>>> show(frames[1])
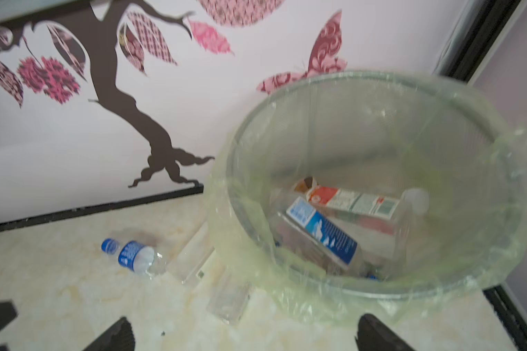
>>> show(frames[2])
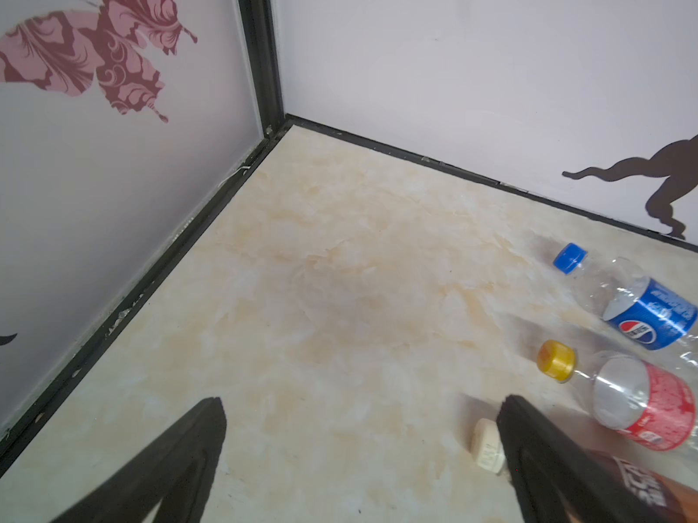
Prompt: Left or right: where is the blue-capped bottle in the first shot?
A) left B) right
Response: A) left

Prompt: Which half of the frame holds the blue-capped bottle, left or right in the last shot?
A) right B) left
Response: A) right

